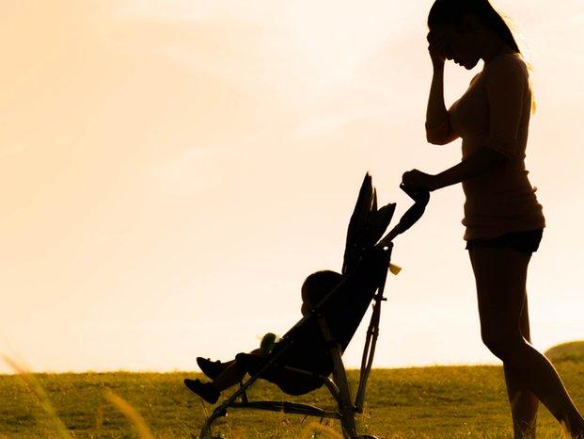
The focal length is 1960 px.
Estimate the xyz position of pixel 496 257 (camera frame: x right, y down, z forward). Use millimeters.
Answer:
(954, 178, 9157)

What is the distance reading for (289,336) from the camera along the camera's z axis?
368 inches

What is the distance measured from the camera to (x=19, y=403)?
24.3 metres

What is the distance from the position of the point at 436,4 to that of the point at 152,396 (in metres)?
16.6

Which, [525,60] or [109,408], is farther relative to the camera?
[109,408]

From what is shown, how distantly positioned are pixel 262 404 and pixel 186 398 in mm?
15714

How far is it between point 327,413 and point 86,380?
1913 cm

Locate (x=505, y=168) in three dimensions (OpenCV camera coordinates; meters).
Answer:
(1.00, -0.24, 9.14)

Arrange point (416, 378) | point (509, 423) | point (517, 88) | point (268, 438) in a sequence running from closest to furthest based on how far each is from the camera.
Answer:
1. point (517, 88)
2. point (268, 438)
3. point (509, 423)
4. point (416, 378)

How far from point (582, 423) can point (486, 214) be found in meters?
1.07

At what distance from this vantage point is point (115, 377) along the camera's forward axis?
2914 cm

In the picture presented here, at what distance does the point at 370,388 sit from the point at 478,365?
7.56 m

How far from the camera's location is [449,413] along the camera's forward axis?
24.0 meters

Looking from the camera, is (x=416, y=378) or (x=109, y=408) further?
(x=416, y=378)

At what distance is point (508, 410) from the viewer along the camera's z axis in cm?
2432

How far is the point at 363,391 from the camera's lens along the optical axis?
9401 millimetres

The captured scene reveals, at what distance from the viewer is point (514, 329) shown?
9.20 m

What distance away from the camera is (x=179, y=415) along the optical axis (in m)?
22.9

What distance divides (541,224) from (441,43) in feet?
3.31

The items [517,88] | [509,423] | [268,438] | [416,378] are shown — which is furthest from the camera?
[416,378]

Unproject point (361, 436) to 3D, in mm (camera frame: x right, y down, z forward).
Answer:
(327, 1019, 9213)

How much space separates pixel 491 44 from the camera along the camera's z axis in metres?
9.35

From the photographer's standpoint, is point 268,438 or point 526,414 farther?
point 268,438
